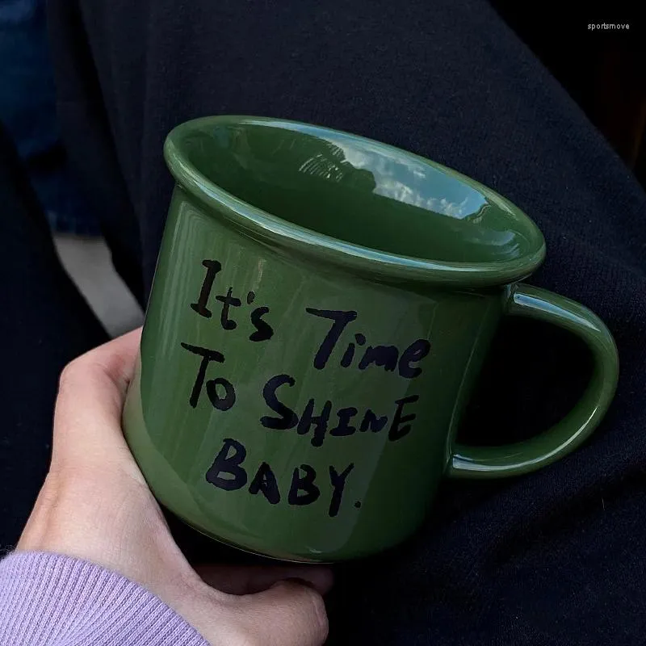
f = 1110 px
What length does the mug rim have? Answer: I'd guess 8.3 cm.
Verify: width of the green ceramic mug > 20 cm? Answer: No.
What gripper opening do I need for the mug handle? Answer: That'd be about 3.5 cm.
